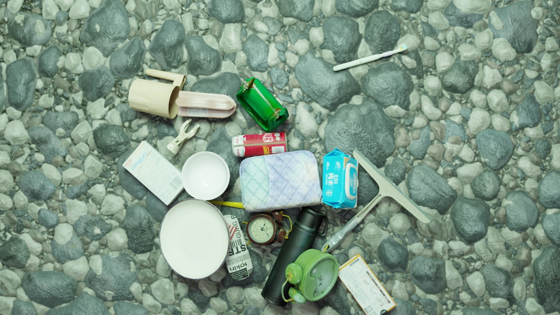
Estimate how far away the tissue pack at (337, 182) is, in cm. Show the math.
Endpoints: (338, 149), (336, 208)
Real size ≈ 14.1 cm
Apparent size = √((338 - 336)² + (208 - 149)²) = 59 px
Focal length ≈ 400 px
Depth = focal length · real size / apparent size = 400 · 14.1 / 59 = 95.6 cm
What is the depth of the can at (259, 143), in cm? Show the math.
Endpoints: (232, 147), (286, 142)
Real size ≈ 13.5 cm
Apparent size = √((286 - 232)² + (147 - 142)²) = 54 px
Depth = focal length · real size / apparent size = 400 · 13.5 / 54 = 100.0 cm
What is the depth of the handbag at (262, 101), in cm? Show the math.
Endpoints: (243, 82), (282, 123)
Real size ≈ 13.7 cm
Apparent size = √((282 - 243)² + (123 - 82)²) = 57 px
Depth = focal length · real size / apparent size = 400 · 13.7 / 57 = 96.1 cm
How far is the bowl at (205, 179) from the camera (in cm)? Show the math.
Endpoints: (206, 151), (206, 200)
Real size ≈ 12.3 cm
Apparent size = 200 - 151 = 49 px
Depth = focal length · real size / apparent size = 400 · 12.3 / 49 = 100.4 cm
